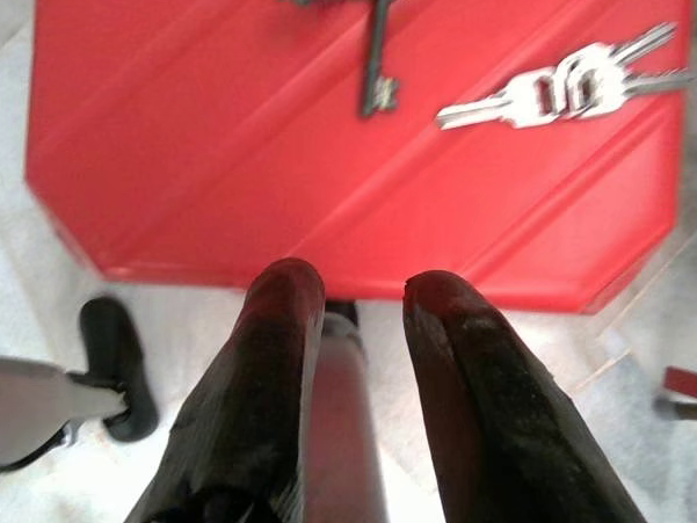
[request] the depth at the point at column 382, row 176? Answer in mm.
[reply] 186
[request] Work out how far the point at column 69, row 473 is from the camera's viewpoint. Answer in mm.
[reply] 628
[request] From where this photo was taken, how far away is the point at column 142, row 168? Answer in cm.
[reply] 18.7
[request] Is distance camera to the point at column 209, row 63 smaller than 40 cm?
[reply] yes
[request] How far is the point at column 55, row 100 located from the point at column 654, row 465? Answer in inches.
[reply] 29.0
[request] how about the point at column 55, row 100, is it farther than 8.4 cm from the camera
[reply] yes
